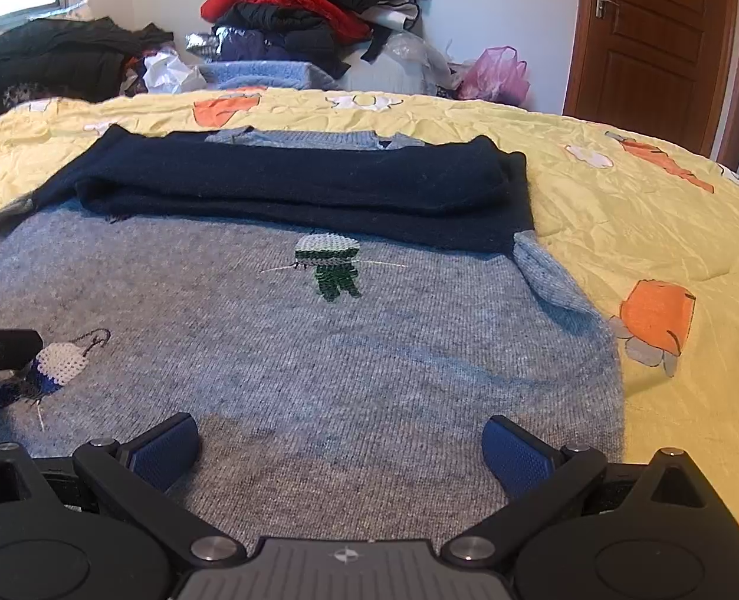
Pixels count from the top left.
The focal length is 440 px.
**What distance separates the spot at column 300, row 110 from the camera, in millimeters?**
487 millimeters.

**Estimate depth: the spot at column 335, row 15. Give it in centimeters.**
145.5 centimeters.

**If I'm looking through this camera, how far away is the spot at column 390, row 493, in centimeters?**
12.3 centimeters.

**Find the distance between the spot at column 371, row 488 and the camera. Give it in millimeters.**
123 millimeters.

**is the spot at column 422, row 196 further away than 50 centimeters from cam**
No.

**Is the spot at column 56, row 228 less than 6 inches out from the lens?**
No.

